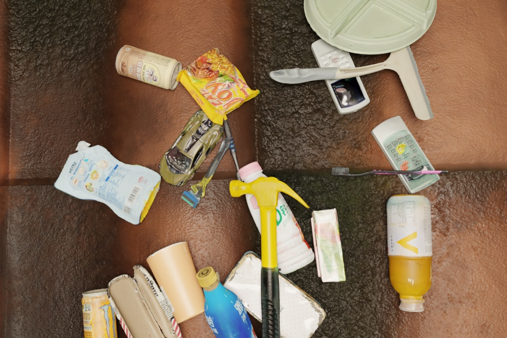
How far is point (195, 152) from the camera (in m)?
0.784
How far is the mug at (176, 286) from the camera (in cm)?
75.1
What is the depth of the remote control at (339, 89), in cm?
79.0
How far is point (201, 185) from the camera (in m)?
0.791
